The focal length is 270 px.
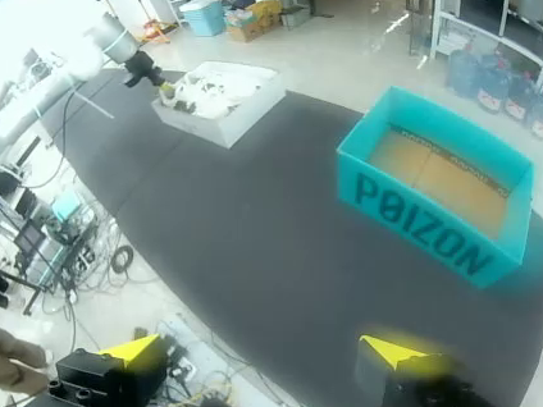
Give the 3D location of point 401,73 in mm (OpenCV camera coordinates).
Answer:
(1185, -1240, 2089)

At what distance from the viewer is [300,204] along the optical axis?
629 mm

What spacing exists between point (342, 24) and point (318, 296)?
350.7 centimetres

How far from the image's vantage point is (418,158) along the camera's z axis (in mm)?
624

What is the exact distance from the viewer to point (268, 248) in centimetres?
58.5

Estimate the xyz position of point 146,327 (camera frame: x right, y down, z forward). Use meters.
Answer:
(-0.719, 0.687, 1.310)

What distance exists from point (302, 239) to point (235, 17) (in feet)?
10.32

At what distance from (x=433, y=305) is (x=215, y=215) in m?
0.54

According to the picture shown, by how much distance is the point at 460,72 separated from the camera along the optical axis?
1.65m

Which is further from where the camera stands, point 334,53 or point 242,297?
point 334,53

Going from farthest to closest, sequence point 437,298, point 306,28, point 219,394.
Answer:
point 306,28 → point 219,394 → point 437,298

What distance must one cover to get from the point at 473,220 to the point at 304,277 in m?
0.43

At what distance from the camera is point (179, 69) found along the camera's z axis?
9.778 ft

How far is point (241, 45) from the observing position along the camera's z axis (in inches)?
115.51

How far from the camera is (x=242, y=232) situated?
0.62m

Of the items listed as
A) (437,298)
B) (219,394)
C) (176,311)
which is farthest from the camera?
(176,311)

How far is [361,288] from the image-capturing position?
496mm

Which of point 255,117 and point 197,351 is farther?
point 197,351

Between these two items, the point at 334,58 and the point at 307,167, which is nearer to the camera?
the point at 307,167

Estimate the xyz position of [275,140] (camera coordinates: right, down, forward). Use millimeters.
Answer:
(13, -181, 757)

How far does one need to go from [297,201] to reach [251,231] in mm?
128

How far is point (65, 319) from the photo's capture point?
144.8 centimetres

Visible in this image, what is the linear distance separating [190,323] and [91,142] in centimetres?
103.5
